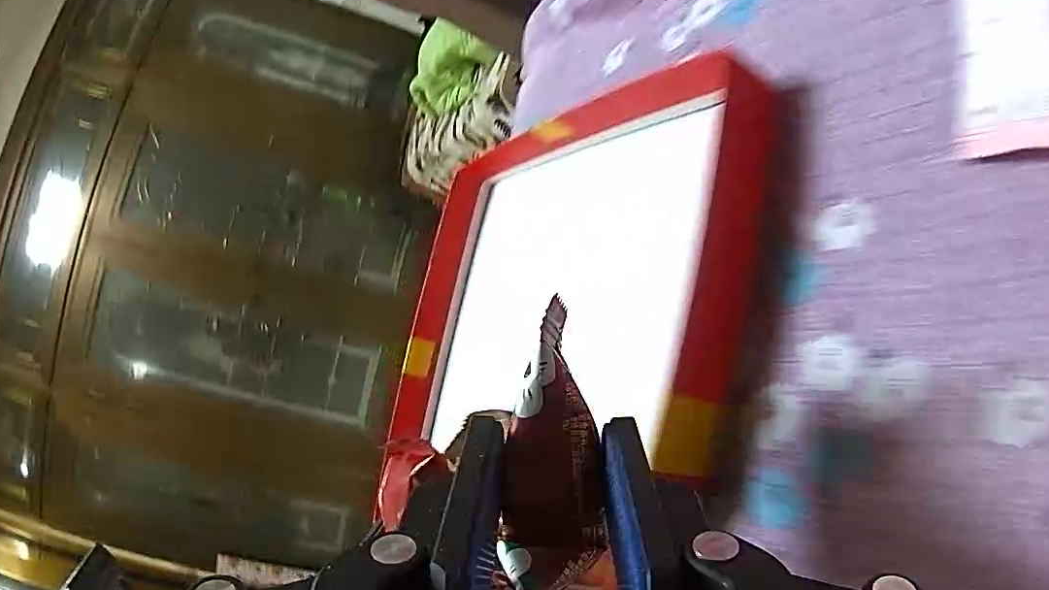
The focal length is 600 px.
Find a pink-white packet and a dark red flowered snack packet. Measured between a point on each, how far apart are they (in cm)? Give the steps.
Pink-white packet: pixel (1041, 66), depth ~ 10.6 cm
Dark red flowered snack packet: pixel (550, 500), depth ~ 10.5 cm
Offset in the image plane ~ 15.7 cm
Depth offset = 10.6 - 10.5 = 0.1 cm
Distance = sqrt(offset in the image plane**2 + depth offset**2) = sqrt(15.7**2 + 0.1**2) = 15.7 cm
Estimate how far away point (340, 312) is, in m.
2.99
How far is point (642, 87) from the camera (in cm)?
24.4
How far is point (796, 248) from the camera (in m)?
0.19
